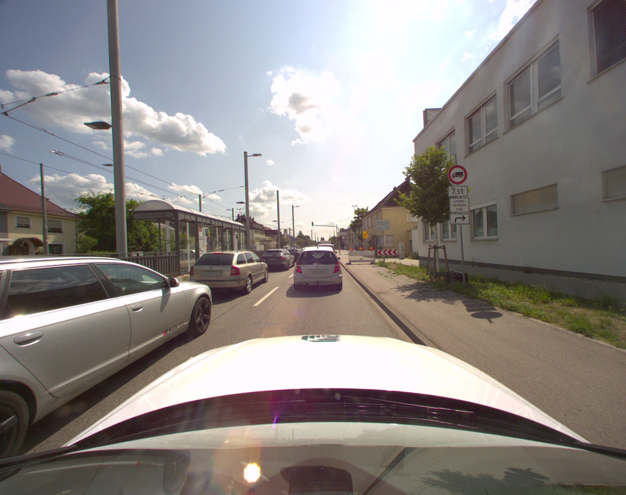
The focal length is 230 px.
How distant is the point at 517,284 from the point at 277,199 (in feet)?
89.9

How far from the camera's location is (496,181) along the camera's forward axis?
11.0 metres

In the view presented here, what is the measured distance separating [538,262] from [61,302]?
512 inches

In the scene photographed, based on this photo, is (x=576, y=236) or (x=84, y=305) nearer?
(x=84, y=305)

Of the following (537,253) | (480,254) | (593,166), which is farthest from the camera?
(480,254)

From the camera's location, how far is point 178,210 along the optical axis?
369 inches

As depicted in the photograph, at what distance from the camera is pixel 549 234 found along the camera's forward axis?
8.55m

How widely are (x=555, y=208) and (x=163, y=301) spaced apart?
11.9m

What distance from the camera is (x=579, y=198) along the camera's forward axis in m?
7.53

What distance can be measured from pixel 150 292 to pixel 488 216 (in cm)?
1449

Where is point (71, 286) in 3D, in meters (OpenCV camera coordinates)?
(-2.52, 0.41, 2.40)

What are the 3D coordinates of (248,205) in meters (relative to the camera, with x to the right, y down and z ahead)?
(-5.46, -3.17, 18.47)

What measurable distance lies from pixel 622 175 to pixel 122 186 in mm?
14304

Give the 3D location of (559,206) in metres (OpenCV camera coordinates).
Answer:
(8.44, -1.36, 8.18)

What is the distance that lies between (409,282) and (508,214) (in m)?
6.00

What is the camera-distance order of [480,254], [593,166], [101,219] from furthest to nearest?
[101,219] > [480,254] > [593,166]

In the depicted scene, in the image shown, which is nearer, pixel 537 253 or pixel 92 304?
pixel 92 304

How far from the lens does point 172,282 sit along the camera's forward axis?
10.6 feet

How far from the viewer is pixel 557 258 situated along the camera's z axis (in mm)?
8326

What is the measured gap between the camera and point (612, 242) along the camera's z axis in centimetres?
674

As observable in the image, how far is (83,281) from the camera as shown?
255cm

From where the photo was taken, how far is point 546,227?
28.5ft

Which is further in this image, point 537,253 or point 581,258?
point 537,253
